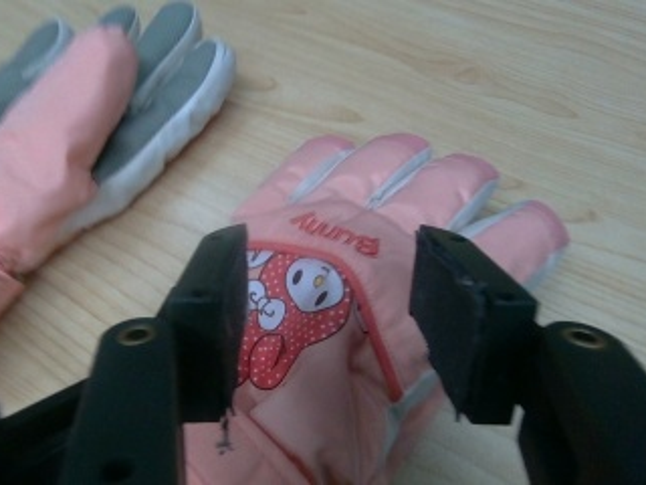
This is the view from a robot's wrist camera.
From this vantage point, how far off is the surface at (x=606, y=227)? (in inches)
8.1 in
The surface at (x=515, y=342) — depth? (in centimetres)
7.4 cm
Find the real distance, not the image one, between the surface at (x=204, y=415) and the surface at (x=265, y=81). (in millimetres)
200 mm
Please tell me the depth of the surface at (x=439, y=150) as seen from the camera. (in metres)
0.221 m
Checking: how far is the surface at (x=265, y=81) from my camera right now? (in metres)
0.237 m
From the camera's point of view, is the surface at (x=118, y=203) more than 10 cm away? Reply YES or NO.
YES
